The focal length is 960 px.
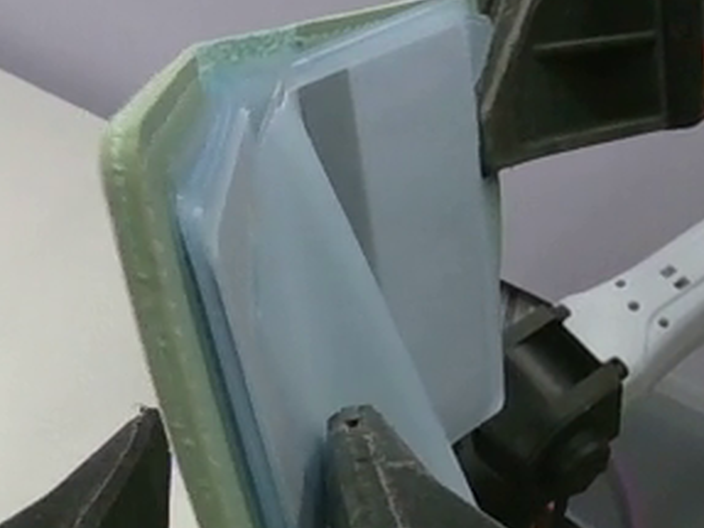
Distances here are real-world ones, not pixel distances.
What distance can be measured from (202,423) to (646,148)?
0.730 meters

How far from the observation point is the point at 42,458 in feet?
1.701

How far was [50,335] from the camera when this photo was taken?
1.966ft

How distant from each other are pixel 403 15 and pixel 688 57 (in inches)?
3.85

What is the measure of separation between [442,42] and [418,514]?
0.394 feet

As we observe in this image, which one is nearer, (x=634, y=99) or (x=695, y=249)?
(x=634, y=99)

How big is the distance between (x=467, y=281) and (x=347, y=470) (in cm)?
10.5

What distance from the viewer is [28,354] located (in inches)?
22.72

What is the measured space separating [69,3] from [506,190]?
41.4cm

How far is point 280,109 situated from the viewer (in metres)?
0.151

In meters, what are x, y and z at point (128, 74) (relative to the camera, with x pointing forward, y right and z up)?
(0.857, -0.200, 0.169)

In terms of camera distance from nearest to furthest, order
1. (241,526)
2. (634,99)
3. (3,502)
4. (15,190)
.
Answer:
(241,526)
(634,99)
(3,502)
(15,190)

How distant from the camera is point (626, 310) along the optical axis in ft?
1.777

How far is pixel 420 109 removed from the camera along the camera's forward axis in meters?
0.189

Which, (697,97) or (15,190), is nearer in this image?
(697,97)

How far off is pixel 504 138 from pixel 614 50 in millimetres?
49

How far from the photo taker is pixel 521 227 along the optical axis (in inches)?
33.08

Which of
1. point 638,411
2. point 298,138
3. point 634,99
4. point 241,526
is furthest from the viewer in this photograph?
point 638,411

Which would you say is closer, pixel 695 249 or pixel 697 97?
pixel 697 97

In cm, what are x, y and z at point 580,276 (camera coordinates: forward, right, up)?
(84.8, 19.7, -1.1)

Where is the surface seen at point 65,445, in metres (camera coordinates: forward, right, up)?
(0.531, -0.163, -0.103)

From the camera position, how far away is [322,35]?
16.9cm

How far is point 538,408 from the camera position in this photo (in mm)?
515
